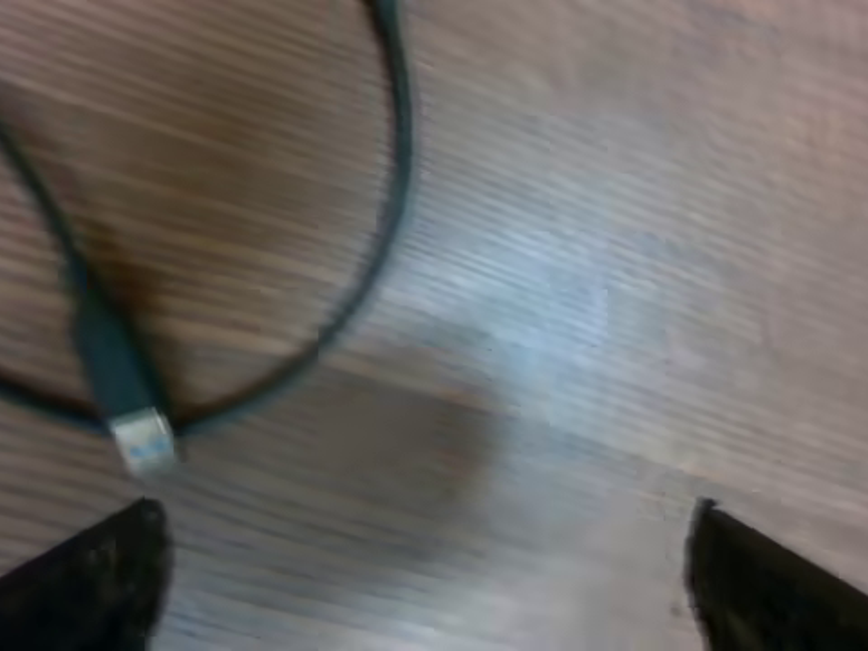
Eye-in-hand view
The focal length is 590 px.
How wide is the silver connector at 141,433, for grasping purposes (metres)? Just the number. 0.014
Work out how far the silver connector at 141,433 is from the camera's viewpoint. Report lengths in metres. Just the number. 0.138
